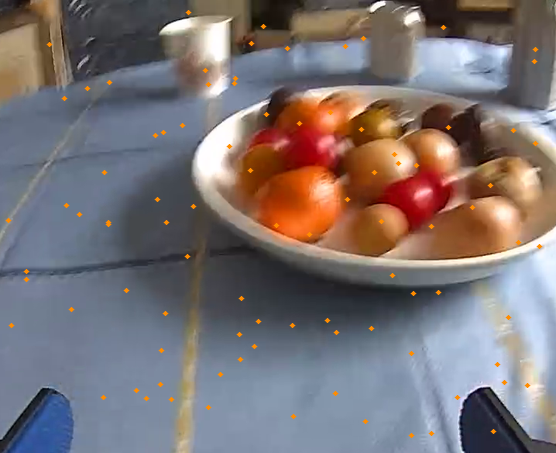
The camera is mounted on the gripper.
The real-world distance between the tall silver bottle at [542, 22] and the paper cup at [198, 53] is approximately 376 millimeters.
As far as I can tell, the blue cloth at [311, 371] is 206 millimeters from the camera.
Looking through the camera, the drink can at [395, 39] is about 502 millimeters away.
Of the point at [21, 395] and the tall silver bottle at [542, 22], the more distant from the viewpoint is the tall silver bottle at [542, 22].
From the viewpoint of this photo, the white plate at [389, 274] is 217 millimeters away.
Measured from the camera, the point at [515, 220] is 227 millimeters away.
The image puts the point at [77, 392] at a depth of 199 millimeters.
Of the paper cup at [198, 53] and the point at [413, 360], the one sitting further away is the paper cup at [198, 53].
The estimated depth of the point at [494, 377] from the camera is 195 millimeters.
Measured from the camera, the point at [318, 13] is 1278 millimeters away.
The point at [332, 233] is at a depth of 273 millimeters.
